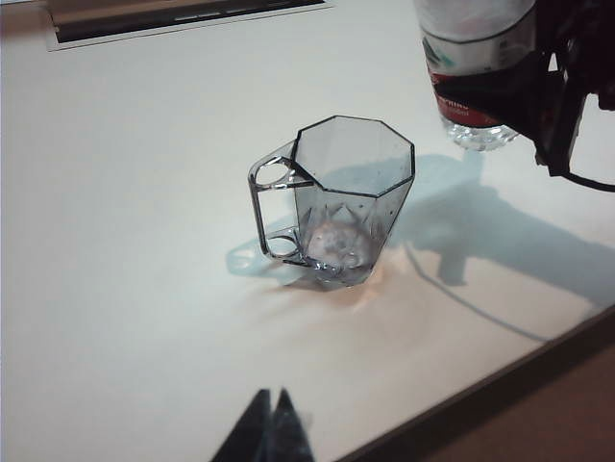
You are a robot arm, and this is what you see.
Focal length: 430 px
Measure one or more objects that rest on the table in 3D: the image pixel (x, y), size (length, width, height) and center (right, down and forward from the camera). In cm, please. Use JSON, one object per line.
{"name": "clear plastic mug", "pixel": [351, 179], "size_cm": [10.1, 6.7, 10.2], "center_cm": [1.6, -1.9, 31.9]}

